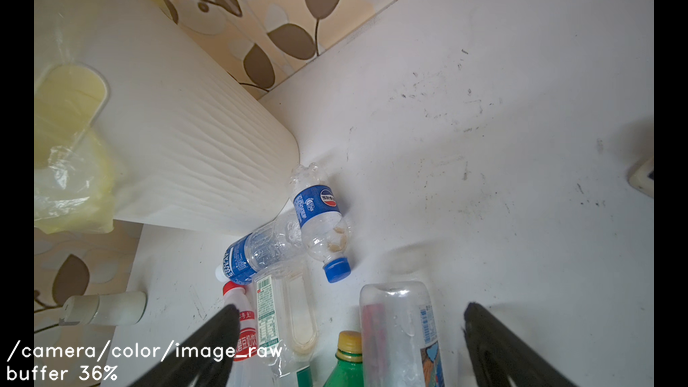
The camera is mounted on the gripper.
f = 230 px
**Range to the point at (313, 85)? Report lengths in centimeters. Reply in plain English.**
The camera sees the point at (313, 85) at a depth of 47.3 cm.

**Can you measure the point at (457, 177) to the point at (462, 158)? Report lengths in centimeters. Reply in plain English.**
Measured point to point, the point at (457, 177) and the point at (462, 158) are 2.3 cm apart.

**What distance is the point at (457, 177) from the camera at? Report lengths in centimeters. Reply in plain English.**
The camera is separated from the point at (457, 177) by 26.8 cm.

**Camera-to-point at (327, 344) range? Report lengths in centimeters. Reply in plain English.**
The distance from the camera to the point at (327, 344) is 28.6 cm.

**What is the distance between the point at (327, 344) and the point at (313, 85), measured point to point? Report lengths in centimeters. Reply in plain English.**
Straight-line distance, the point at (327, 344) to the point at (313, 85): 43.3 cm.

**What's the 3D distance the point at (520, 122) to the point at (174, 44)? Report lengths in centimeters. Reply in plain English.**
A string stretched from the point at (520, 122) to the point at (174, 44) would measure 39.1 cm.

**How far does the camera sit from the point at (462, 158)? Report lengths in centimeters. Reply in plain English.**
The distance between the lens and the point at (462, 158) is 27.2 cm.

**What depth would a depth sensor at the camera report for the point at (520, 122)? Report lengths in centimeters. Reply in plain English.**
The range from the camera to the point at (520, 122) is 25.2 cm.

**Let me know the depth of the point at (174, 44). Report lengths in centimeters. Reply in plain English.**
By my estimate, the point at (174, 44) is 24.6 cm from the camera.

